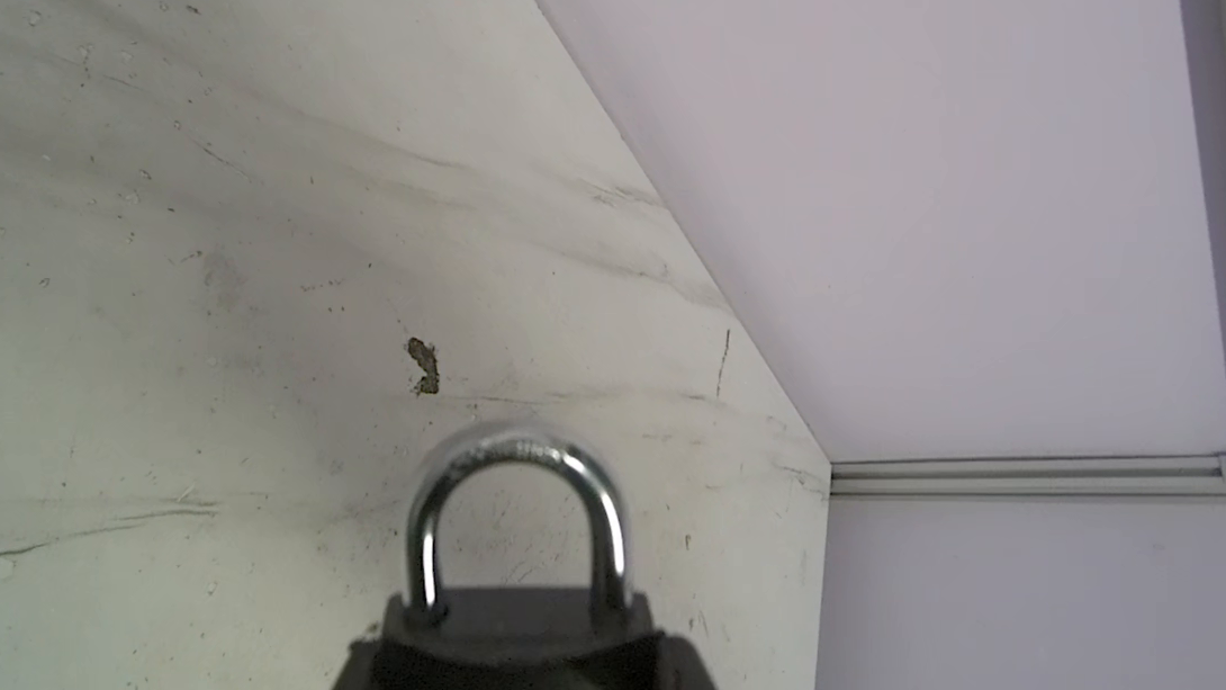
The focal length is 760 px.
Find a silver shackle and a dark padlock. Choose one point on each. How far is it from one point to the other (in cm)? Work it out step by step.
Silver shackle: at (562, 454), depth ≈ 8.7 cm
Dark padlock: at (517, 674), depth ≈ 8.3 cm
Offset across the image ≈ 2.2 cm
Depth offset = 8.7 − 8.3 = 0.4 cm
Total distance = √(offset across the image² + depth offset²) = √(2.2² + 0.4²) = 2.2 cm
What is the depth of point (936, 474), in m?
0.835
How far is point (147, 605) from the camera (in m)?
0.285
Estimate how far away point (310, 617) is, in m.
0.335
